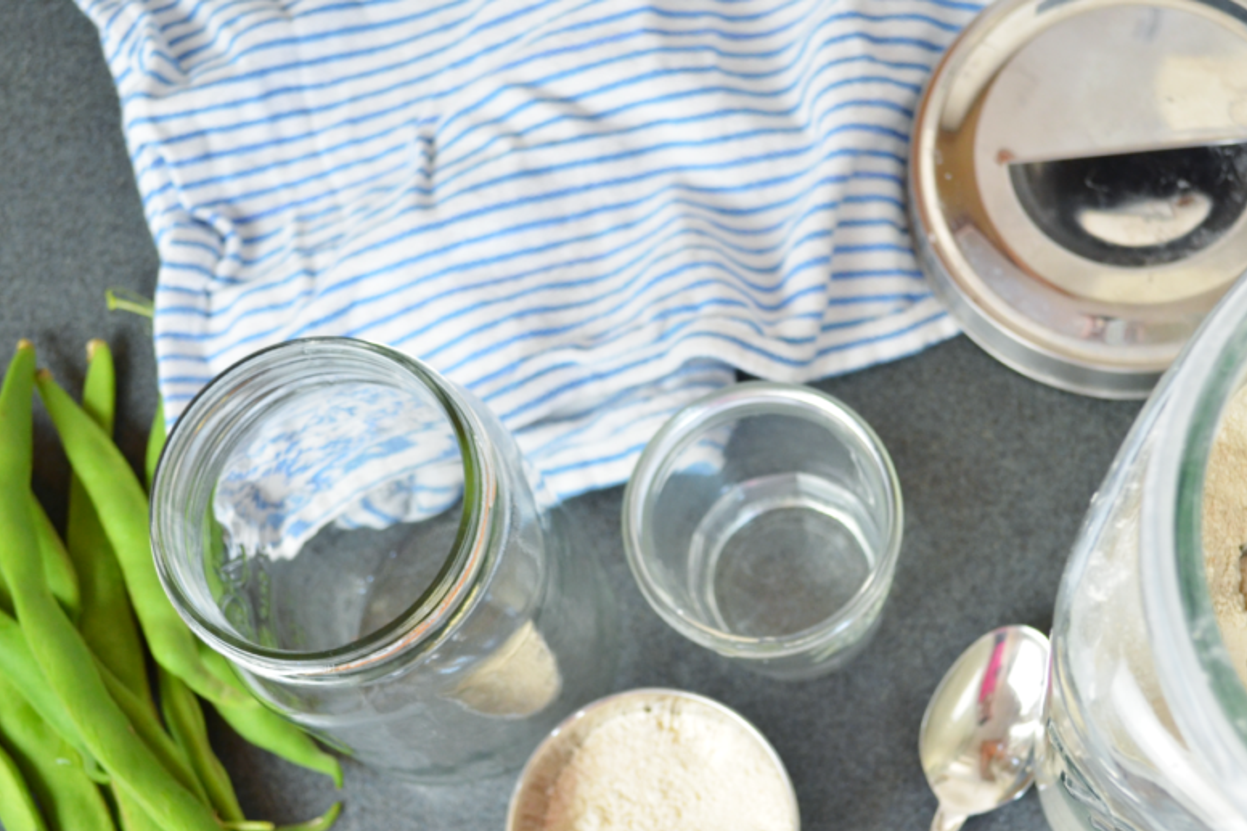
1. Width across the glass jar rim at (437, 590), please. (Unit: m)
about 0.077 m
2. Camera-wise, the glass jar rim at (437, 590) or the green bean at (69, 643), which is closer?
the glass jar rim
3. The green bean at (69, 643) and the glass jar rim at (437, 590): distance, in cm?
about 11.8 cm
